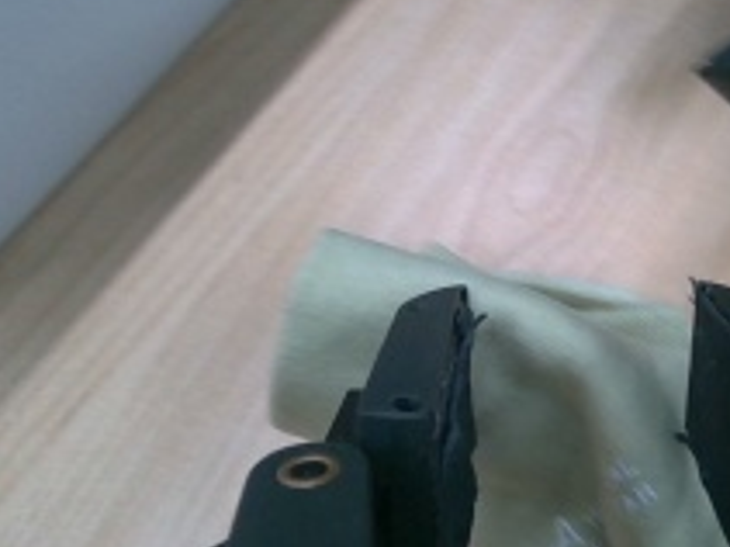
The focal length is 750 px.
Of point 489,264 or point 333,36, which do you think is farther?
point 333,36

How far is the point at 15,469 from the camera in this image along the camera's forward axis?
0.17m

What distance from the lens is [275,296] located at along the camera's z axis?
0.576 ft

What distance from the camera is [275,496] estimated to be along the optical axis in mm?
65

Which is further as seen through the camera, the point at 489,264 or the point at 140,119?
the point at 140,119

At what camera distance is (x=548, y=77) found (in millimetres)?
186

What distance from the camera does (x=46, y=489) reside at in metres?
0.17

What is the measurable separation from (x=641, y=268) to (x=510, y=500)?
0.227ft

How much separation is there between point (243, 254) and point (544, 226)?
0.07 meters

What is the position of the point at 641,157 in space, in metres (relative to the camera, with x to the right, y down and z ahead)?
(0.067, -0.028, 0.175)

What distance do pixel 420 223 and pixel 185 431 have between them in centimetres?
6.8

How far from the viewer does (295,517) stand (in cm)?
6.2

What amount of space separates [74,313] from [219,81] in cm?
6.5

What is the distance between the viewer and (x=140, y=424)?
169mm

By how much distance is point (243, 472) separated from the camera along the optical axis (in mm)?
162

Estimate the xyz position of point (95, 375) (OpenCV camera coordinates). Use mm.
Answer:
(-57, 22, 175)

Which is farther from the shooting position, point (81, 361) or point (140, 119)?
point (140, 119)

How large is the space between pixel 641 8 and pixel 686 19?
12 mm

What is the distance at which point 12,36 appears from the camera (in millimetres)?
151

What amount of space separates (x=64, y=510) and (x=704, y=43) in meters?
0.18

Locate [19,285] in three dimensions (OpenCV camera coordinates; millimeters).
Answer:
(-76, 3, 185)
